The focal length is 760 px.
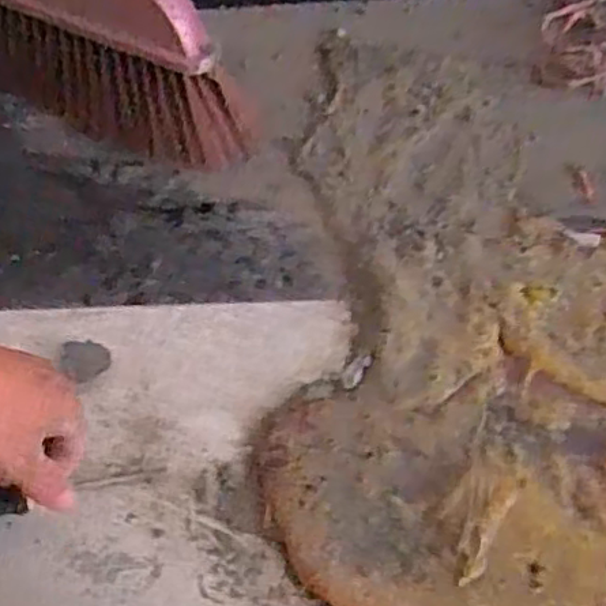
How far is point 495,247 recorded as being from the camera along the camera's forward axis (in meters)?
0.602

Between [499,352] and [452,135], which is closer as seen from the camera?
[499,352]

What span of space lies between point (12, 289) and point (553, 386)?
1.329 ft

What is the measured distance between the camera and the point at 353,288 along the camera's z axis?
0.585 meters

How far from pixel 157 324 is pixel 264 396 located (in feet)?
0.335

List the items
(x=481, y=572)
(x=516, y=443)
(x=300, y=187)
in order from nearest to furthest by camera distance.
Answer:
(x=481, y=572) → (x=516, y=443) → (x=300, y=187)

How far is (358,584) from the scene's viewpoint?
1.485 feet

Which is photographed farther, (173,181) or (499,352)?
(173,181)

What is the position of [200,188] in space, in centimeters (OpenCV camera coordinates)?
(-8.7, -9.4, 64.9)

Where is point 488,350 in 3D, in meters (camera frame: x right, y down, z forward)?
(0.129, 0.035, 0.550)

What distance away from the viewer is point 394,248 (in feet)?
1.977

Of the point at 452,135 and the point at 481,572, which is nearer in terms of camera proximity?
the point at 481,572

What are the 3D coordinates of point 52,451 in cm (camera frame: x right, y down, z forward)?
(-15.1, 8.9, 44.1)

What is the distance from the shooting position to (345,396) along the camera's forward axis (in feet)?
1.742

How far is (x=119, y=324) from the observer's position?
567 mm

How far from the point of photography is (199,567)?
46.8cm

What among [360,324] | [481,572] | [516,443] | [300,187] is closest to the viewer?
[481,572]

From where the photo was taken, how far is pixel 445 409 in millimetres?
523

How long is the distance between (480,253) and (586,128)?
17.2cm

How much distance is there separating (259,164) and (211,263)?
0.106 m

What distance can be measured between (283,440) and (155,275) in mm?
174

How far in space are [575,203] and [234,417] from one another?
318 millimetres

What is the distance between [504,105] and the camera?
2.299 ft
